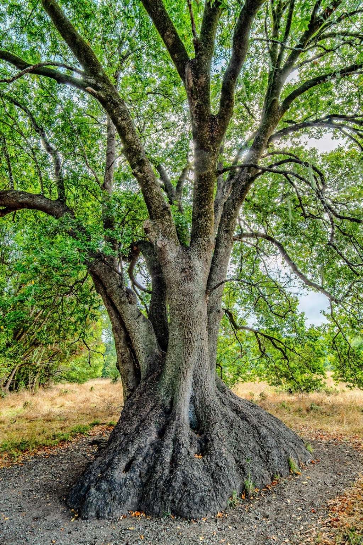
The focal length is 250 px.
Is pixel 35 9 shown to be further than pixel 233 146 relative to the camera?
No

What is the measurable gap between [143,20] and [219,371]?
30.9 feet

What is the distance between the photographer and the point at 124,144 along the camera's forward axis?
4129mm

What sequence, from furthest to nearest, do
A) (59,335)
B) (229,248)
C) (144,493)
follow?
(59,335), (229,248), (144,493)

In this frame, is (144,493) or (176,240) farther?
(176,240)

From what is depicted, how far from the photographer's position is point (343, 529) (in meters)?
2.48

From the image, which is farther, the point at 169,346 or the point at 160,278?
the point at 160,278

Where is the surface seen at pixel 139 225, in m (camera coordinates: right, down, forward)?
(-0.93, -1.03, 5.61)

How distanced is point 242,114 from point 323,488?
8.24m

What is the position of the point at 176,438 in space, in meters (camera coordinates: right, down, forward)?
(-0.07, 2.26, 3.46)

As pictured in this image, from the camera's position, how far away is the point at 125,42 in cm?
642

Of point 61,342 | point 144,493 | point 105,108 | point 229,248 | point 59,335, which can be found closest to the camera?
point 144,493

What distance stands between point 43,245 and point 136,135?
7.70 feet

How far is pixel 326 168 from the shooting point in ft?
22.2

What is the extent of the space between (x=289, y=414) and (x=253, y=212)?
20.8ft

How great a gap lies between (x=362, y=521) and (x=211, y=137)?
204 inches

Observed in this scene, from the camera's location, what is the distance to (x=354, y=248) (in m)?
5.41

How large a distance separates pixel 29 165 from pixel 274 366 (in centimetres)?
926

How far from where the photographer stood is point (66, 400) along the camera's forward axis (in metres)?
10.6

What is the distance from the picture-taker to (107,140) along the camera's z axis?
21.4 feet

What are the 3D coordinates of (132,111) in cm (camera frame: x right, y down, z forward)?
(-135, -442, 700)

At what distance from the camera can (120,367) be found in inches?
194

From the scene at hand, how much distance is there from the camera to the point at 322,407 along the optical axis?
27.8ft
